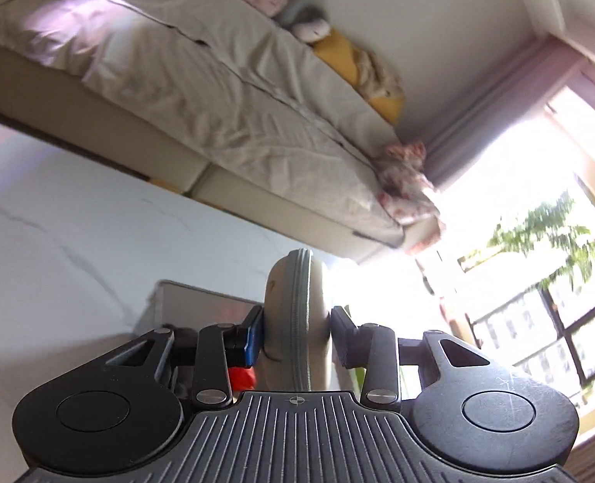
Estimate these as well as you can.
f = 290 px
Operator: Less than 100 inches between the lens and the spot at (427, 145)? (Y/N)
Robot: Y.
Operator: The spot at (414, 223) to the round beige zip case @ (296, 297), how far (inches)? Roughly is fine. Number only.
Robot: 60
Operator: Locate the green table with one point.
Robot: Not in this picture.
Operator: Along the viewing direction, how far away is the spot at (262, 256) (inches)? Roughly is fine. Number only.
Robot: 25
